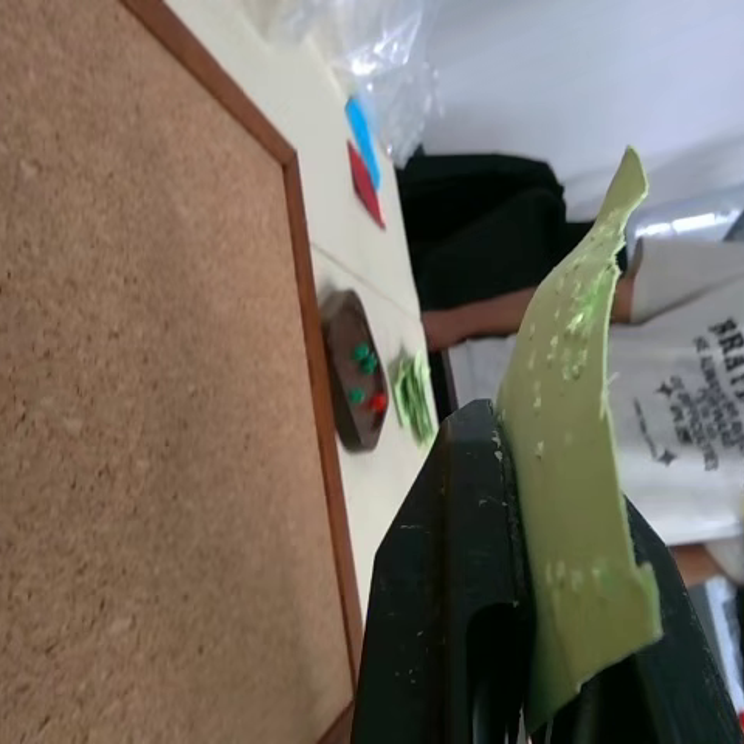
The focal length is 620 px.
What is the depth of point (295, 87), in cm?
39.5
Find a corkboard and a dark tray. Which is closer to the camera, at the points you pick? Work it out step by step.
Corkboard: at (143, 588), depth ≈ 16.2 cm
Dark tray: at (343, 316), depth ≈ 37.2 cm
Depths: 16.2 < 37.2
Answer: corkboard
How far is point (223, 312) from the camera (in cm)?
23.0
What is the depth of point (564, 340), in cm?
7.2
